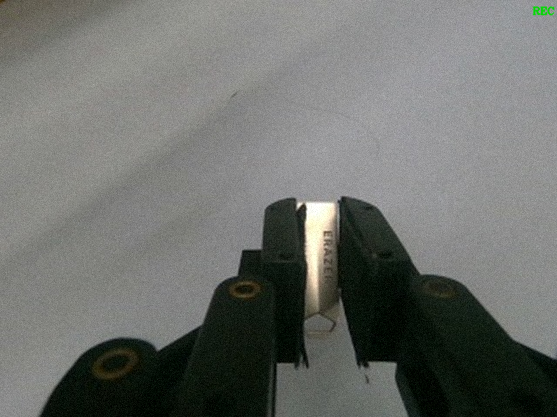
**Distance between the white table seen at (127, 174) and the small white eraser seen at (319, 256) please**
0.089 m

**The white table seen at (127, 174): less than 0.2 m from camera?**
yes

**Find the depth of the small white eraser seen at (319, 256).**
0.094 m

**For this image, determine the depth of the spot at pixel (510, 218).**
0.143 m

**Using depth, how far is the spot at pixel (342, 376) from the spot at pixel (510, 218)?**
0.087 m

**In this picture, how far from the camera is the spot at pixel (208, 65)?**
0.163 m

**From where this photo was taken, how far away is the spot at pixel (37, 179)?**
0.143 m

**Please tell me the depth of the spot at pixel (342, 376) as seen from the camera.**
0.124 m

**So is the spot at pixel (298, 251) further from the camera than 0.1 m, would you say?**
no

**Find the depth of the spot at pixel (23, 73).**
0.159 m

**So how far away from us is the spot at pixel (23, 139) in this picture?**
0.149 m

